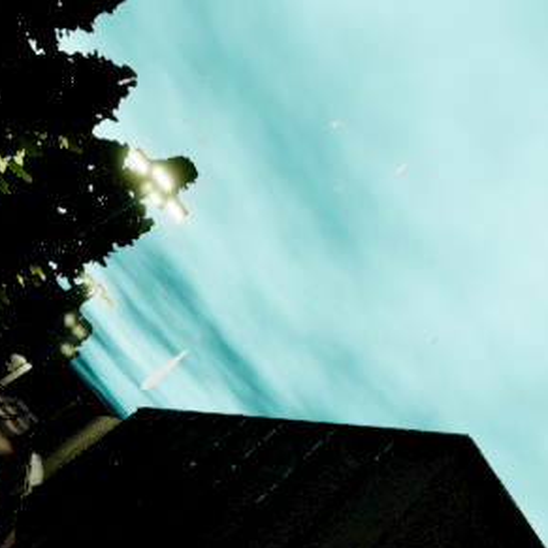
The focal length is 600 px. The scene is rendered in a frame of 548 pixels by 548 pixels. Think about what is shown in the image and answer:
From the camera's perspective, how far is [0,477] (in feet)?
83.8

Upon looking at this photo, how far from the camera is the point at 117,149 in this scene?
30.2 metres

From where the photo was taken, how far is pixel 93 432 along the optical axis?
1945cm

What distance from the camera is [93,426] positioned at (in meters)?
21.1
